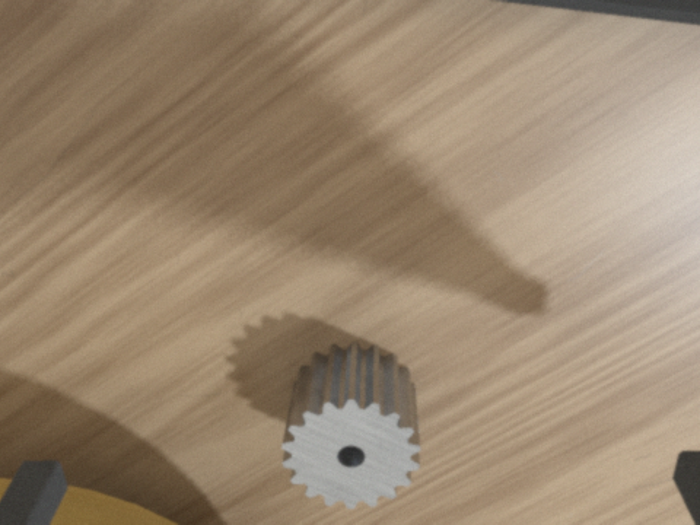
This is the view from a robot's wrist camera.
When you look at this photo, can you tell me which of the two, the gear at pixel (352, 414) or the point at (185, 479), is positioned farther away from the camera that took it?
point at (185, 479)
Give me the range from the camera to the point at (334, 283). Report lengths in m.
0.149
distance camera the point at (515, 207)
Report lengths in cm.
14.0
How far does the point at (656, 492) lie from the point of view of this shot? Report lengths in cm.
17.1
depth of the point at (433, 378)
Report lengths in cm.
15.9
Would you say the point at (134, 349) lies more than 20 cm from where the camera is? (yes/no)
no
